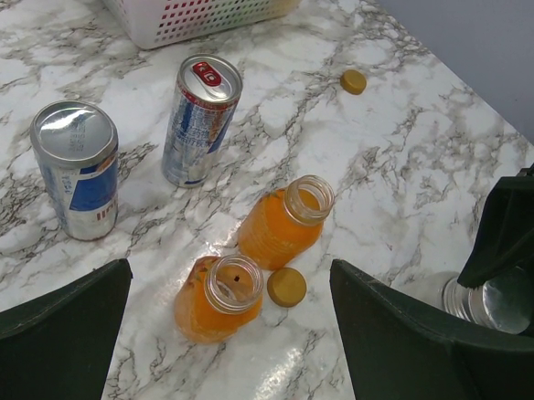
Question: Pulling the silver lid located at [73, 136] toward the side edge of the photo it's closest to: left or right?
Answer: left

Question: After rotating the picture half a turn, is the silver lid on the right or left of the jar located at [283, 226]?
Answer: right

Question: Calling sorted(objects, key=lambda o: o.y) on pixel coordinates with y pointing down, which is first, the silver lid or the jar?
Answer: the silver lid

